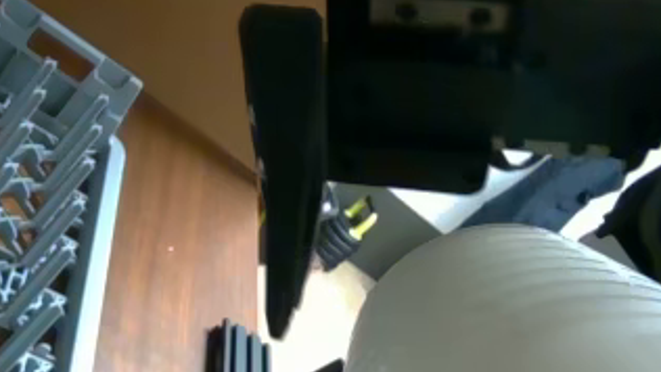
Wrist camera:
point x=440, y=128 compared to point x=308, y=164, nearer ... point x=308, y=164
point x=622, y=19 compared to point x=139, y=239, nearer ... point x=622, y=19
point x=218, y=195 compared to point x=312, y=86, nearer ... point x=312, y=86
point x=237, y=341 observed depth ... 65 cm
